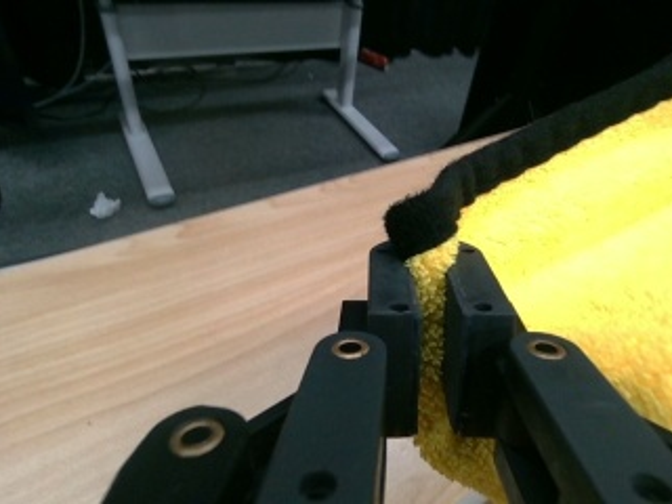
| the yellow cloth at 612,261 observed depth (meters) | 0.121 |
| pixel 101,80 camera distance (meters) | 1.647 |
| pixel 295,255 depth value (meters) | 0.335 |
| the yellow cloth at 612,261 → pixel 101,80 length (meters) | 1.860 |
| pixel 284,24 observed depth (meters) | 1.501 |
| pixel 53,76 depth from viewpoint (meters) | 1.603 |
